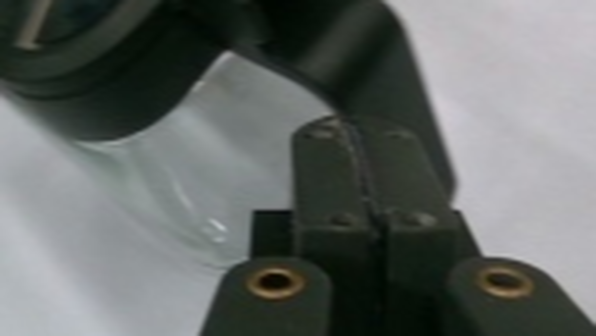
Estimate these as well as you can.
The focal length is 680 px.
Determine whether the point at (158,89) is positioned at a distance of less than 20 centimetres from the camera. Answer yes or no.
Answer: Yes.
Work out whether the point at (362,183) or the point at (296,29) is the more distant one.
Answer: point at (296,29)
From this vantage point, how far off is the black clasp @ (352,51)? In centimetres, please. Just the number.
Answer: 10.9
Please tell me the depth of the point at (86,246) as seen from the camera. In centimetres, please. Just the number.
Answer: 19.2
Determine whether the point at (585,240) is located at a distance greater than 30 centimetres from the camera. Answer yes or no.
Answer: No.
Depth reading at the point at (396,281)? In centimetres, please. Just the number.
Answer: 7.6
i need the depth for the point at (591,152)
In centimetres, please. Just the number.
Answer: 16.6
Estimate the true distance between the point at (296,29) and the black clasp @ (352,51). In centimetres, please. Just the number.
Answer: 1.0
